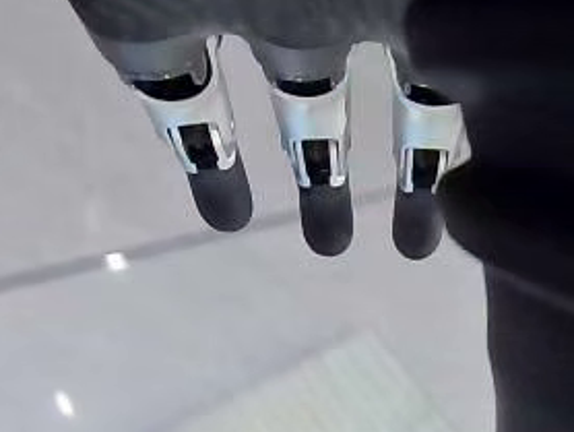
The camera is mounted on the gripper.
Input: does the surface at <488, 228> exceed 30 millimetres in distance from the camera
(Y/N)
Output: Y.
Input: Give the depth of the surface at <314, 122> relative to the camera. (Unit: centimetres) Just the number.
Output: 17.3
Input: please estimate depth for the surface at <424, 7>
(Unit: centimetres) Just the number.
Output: 7.0
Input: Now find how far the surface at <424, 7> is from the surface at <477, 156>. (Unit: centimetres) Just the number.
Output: 1.6
